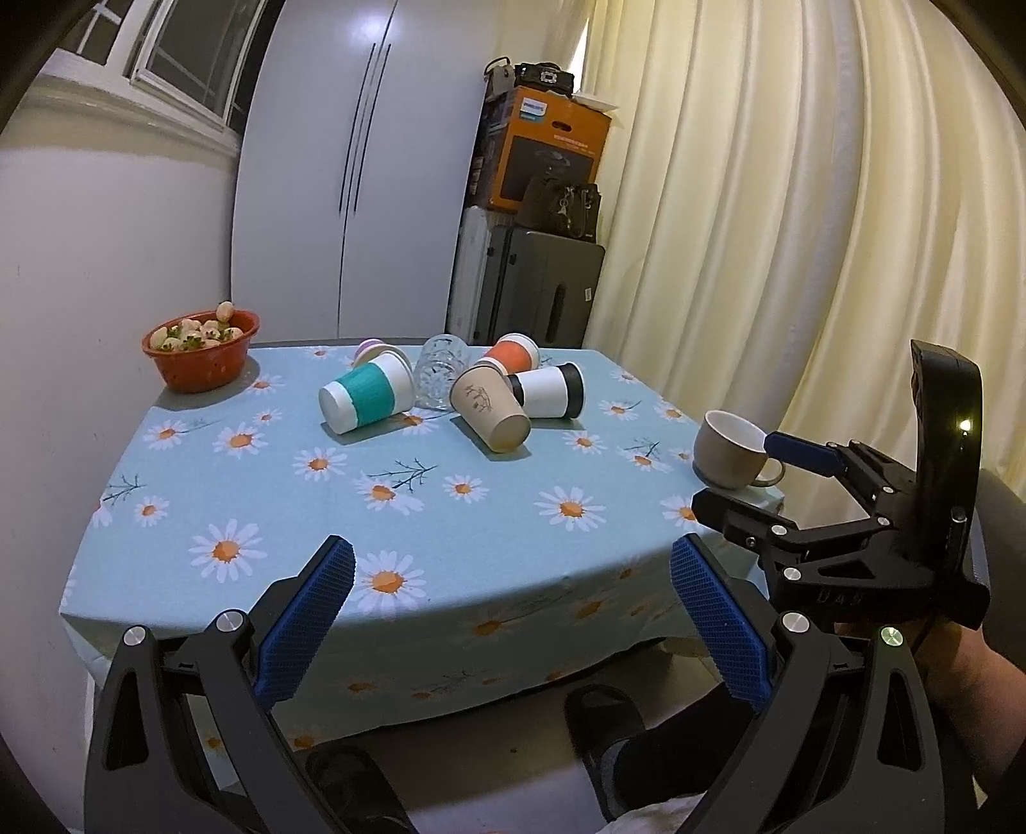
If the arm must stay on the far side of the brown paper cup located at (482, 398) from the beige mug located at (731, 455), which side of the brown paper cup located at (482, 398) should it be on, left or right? Left
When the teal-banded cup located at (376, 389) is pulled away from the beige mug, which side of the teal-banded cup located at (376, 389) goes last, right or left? Right
